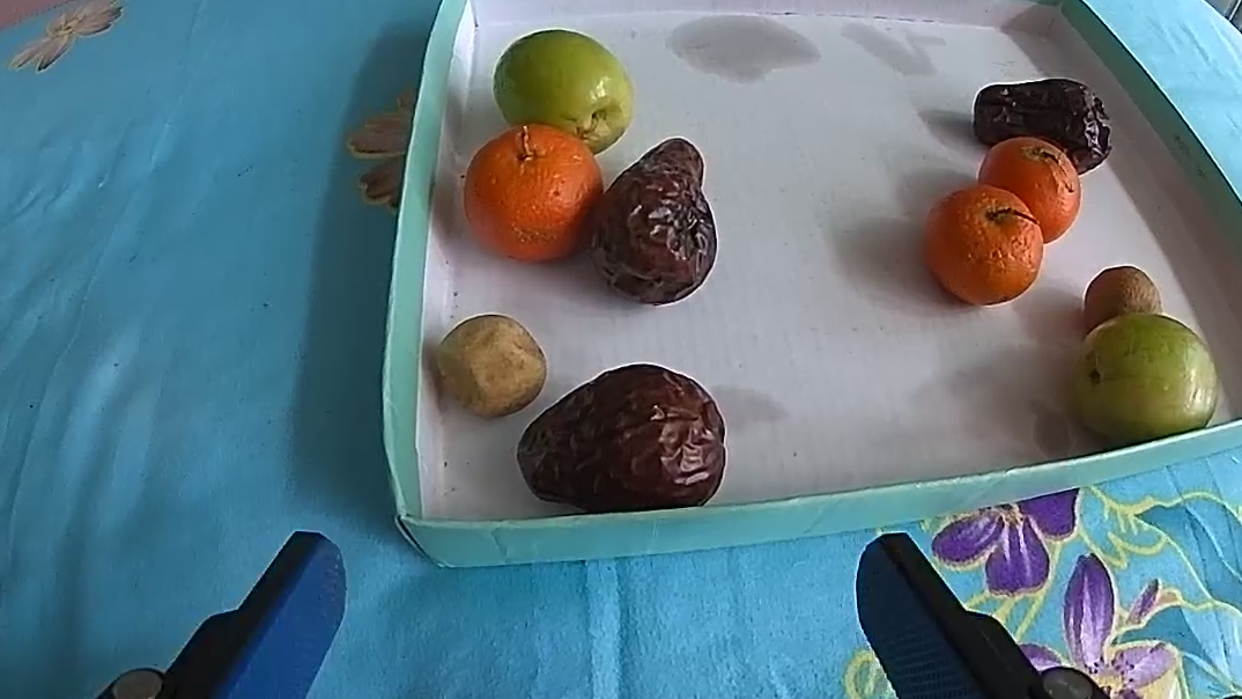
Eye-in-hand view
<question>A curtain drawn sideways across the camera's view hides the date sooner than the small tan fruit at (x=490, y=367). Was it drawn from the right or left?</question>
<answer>right</answer>
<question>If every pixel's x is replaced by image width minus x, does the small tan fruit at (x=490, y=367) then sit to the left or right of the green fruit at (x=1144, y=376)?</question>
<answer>right</answer>
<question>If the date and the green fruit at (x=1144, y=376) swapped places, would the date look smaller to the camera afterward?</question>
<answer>no</answer>
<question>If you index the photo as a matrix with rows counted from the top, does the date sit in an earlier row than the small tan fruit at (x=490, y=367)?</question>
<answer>yes</answer>
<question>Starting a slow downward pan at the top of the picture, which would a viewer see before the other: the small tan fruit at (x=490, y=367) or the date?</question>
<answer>the date</answer>
